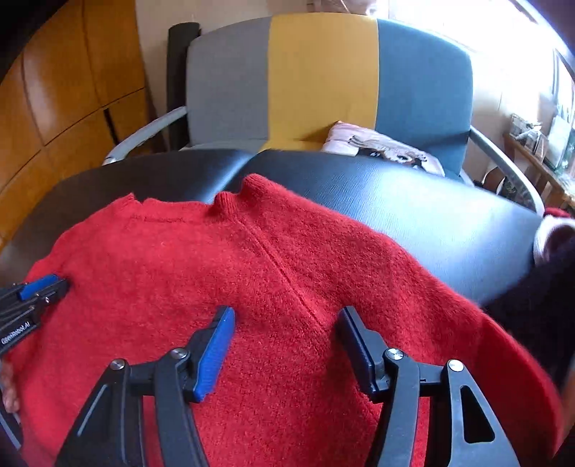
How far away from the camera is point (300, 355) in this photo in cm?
9.5

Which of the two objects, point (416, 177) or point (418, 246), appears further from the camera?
point (416, 177)

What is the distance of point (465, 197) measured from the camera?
0.208m

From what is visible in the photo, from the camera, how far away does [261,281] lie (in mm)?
119

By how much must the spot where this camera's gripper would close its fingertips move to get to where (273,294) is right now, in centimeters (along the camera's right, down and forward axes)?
(-0.8, -1.4, -1.7)

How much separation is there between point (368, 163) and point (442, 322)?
0.220 m

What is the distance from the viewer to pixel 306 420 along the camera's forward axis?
0.076 m

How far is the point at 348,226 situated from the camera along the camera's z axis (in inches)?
5.30

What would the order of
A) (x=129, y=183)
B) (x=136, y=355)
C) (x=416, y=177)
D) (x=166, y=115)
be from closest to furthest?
(x=136, y=355) < (x=416, y=177) < (x=129, y=183) < (x=166, y=115)

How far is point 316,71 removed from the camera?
0.551m

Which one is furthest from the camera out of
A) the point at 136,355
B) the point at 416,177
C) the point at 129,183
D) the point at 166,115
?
the point at 166,115

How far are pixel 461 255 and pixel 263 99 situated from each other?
77.3cm

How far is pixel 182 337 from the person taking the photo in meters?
0.104

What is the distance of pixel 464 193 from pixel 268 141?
690 mm

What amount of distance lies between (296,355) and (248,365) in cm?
2.3

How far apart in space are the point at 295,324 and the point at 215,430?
0.221ft

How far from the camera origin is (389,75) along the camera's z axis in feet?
1.624

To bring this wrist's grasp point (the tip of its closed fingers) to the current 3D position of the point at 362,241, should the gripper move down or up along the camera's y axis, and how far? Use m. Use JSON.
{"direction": "up", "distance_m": 0.041}

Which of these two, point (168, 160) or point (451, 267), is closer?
point (451, 267)

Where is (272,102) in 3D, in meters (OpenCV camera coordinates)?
(-0.048, -0.520, 0.656)

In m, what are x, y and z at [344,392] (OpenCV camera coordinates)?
(0.026, 0.063, 0.082)

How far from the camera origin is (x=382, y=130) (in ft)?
2.054

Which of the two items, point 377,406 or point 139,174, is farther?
point 139,174

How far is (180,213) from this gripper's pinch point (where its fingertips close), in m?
0.118

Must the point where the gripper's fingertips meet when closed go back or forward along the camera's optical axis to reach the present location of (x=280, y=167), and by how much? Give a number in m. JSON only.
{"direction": "forward", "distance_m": 0.127}

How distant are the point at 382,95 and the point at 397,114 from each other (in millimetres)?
79

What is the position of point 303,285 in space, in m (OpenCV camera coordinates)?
(0.009, 0.018, 0.116)
